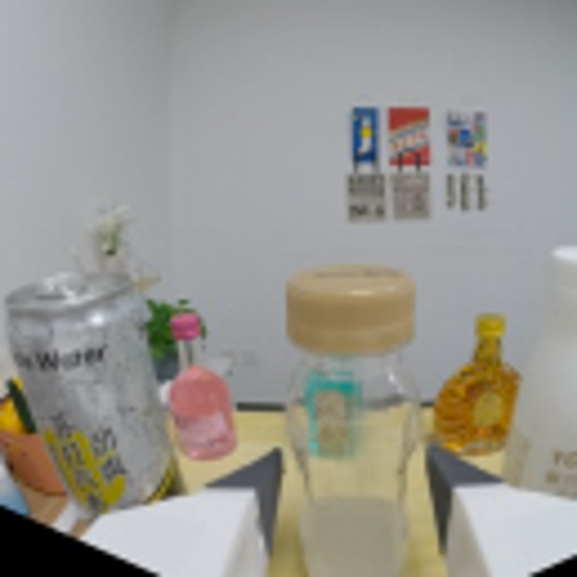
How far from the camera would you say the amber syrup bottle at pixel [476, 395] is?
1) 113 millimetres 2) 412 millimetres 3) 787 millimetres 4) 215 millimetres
4) 215 millimetres

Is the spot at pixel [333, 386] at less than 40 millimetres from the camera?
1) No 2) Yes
1) No

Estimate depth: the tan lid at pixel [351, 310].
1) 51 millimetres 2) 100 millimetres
2) 100 millimetres

